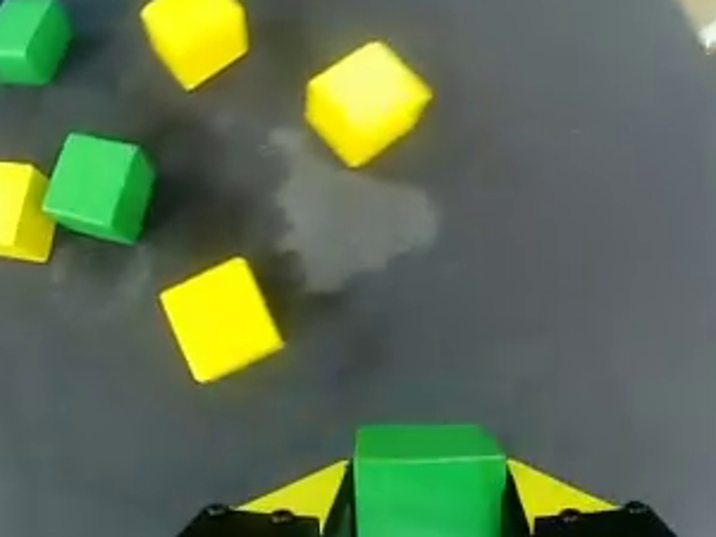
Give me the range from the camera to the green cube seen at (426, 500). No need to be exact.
9 centimetres
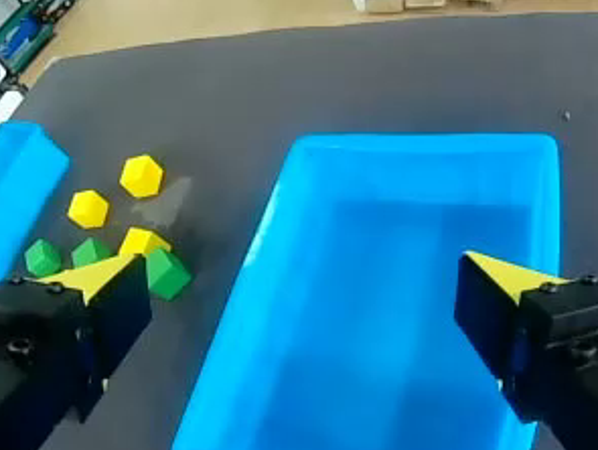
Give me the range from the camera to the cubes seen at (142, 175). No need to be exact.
42 centimetres
